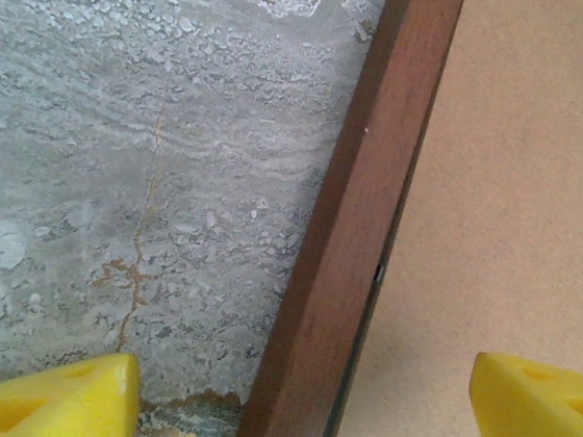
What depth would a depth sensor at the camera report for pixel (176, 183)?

99 millimeters

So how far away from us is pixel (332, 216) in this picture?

102 millimeters

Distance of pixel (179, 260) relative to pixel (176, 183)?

19 millimeters

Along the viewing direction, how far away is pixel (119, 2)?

94 millimeters

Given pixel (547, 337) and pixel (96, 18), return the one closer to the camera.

pixel (96, 18)

